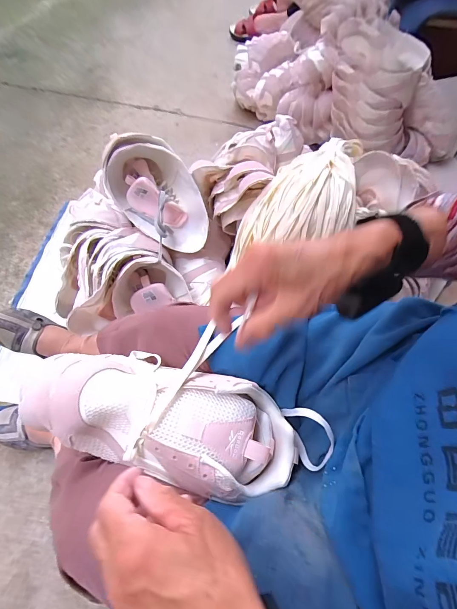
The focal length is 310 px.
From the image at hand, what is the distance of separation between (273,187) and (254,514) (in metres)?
0.506

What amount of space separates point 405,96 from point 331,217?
60.4cm

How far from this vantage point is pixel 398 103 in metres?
0.839

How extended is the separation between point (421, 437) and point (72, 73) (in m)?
1.861

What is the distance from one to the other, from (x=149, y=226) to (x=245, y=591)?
63.1 cm

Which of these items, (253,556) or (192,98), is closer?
(253,556)

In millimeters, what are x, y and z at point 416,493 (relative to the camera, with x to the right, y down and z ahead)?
(137, 138, 226)

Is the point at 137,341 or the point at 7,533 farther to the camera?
the point at 7,533

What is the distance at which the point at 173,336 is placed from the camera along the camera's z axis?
0.359 metres

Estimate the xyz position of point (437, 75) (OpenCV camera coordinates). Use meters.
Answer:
(0.709, -0.776, 1.054)

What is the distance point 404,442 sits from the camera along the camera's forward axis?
0.824 ft

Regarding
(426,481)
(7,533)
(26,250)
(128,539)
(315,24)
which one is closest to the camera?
(128,539)

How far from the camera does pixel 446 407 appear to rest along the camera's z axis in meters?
0.232

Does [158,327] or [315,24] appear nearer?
[158,327]

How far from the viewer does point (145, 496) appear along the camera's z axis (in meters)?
0.215

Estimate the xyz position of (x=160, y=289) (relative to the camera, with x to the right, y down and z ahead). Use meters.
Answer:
(-0.138, -0.031, 0.631)

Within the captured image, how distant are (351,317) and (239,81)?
46.92 inches

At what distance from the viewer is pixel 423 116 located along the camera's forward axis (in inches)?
36.12

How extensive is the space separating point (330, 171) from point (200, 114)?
92.7 centimetres

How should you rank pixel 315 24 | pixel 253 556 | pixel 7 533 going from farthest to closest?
pixel 315 24
pixel 7 533
pixel 253 556

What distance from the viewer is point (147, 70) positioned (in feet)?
4.463

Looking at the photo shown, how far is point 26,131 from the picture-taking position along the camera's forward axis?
1213 millimetres

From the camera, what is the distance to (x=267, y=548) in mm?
262
